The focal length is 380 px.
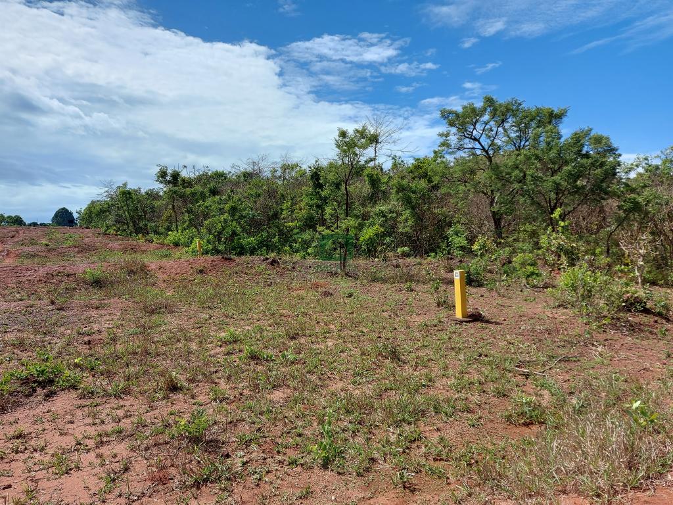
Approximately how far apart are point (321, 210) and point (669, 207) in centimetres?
1254

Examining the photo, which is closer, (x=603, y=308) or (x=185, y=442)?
(x=185, y=442)

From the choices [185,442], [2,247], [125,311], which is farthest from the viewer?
[2,247]

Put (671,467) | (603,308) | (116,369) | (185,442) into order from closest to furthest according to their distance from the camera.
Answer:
1. (671,467)
2. (185,442)
3. (116,369)
4. (603,308)

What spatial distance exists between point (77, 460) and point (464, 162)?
46.7 feet

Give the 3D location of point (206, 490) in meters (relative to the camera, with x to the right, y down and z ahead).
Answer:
(-0.94, 1.71, 2.74)

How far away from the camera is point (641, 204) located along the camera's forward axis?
11375 mm

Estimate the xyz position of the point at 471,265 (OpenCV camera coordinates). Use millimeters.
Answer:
(3635, 363, 10266)

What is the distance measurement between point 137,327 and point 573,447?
666 centimetres

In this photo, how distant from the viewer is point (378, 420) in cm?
359

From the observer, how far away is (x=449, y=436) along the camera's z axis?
132 inches

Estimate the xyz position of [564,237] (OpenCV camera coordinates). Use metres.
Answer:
(5.46, -0.35, 9.12)

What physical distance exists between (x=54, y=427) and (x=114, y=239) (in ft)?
71.9

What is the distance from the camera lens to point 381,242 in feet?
52.0

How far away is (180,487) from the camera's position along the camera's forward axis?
109 inches

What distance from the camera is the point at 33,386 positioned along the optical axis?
4.43 m

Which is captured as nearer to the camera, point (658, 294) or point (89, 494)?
point (89, 494)

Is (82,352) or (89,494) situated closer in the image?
(89,494)

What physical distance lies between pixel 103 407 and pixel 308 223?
47.7 feet

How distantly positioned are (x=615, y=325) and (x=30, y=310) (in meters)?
11.1

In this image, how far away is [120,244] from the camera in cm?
1950

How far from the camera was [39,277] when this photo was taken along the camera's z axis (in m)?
10.7

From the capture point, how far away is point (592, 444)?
2607mm
